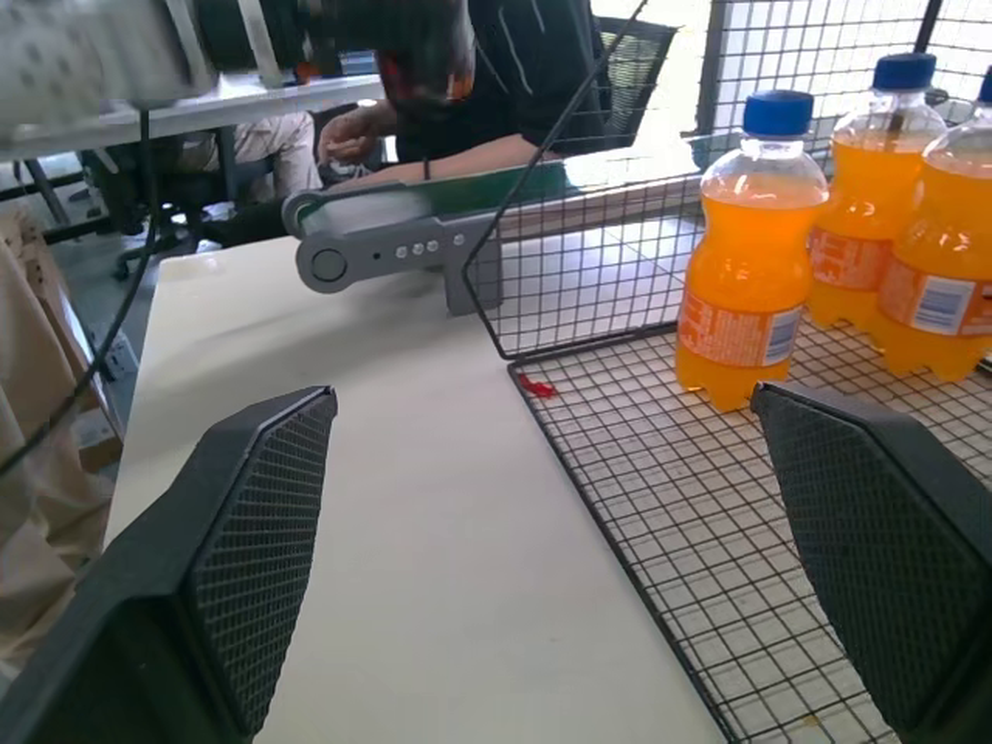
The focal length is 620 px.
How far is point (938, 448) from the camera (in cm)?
7.0
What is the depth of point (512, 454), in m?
0.332
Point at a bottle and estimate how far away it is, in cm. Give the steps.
Pixel: (749, 278)
Endpoints: (729, 408), (780, 89)
Size in the image = sqrt((780 - 729)^2 + (408 - 89)^2) = 323 px
Physical size: about 16.5 cm
Distance = focal length * physical size / size in the image = 620 * 16.5 / 323 = 31.7 cm
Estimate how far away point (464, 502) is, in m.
0.305
